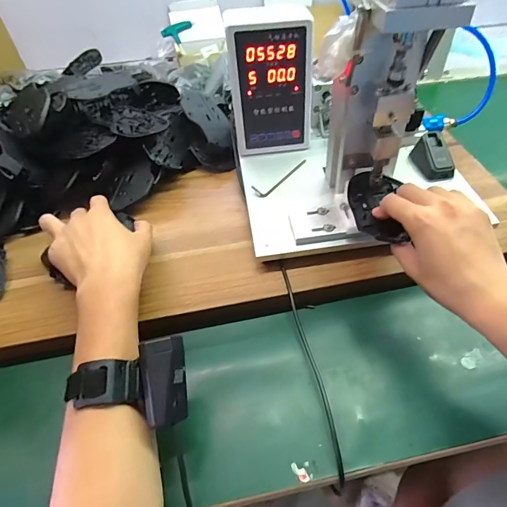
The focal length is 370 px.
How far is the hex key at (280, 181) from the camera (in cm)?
52.2
